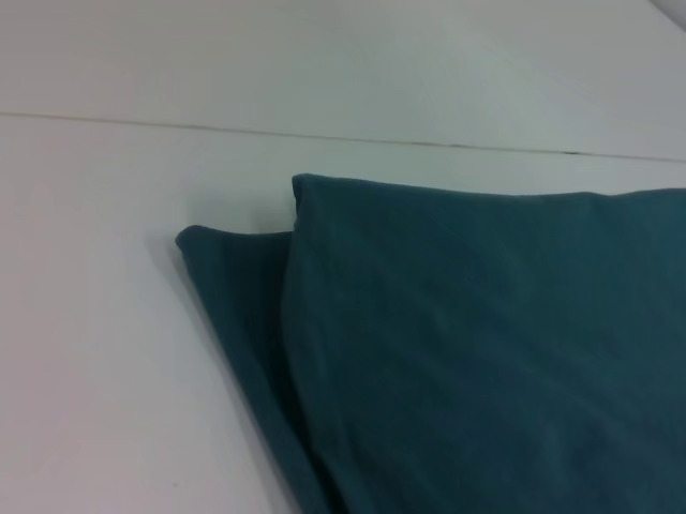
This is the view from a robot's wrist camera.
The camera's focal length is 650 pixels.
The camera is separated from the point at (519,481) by 9 in.
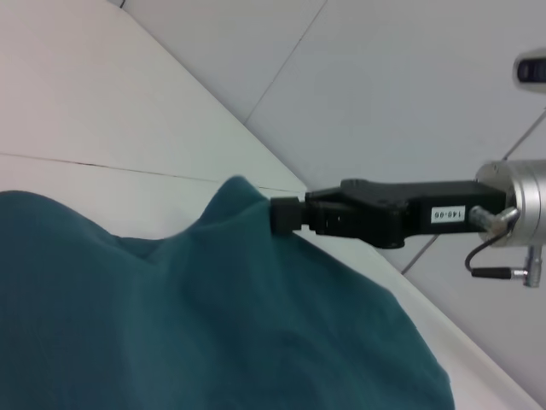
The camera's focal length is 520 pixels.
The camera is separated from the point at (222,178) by 25 in.
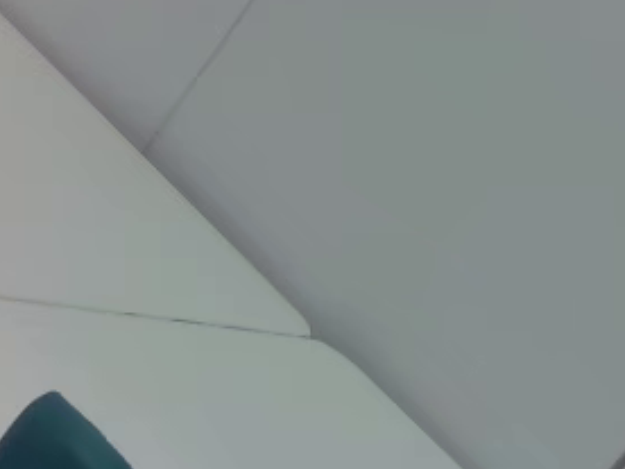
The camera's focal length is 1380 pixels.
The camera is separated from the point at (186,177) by 37 in.
